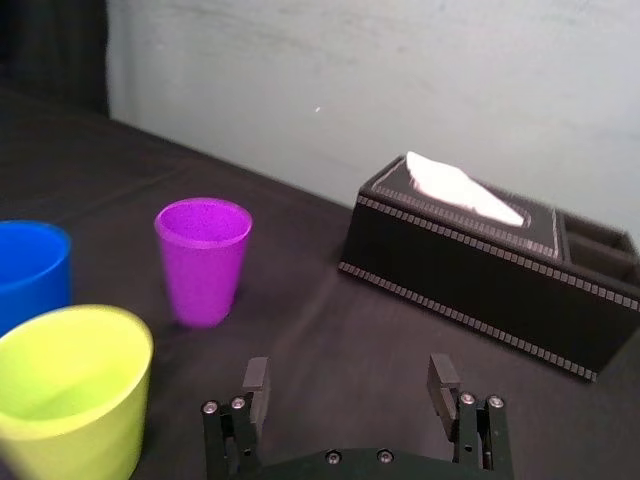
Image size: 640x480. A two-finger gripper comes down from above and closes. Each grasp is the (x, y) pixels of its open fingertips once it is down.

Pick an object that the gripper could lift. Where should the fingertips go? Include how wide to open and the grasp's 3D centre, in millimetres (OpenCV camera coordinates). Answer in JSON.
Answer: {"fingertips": [[142, 253], [262, 256]], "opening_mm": 85, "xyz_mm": [-89, 6, 292]}

